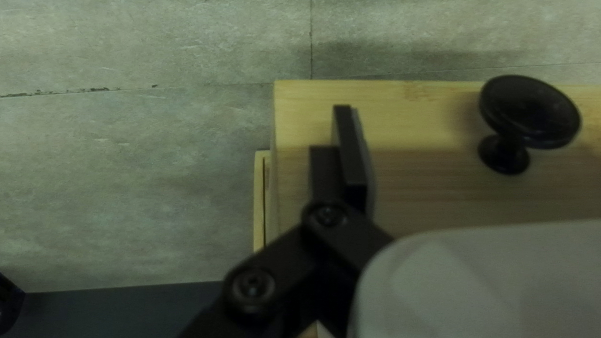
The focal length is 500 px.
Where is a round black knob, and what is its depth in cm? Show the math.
Location: (533, 117)
Endpoints: (488, 124), (580, 125)
Apparent size = sqrt((580 - 488)**2 + (125 - 124)**2) = 92 px
True size ~ 2.7 cm
Depth = focal length * true size / apparent size = 500 * 2.7 / 92 = 14.7 cm
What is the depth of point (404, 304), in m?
0.070
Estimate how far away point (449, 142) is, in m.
0.176
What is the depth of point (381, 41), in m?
0.283
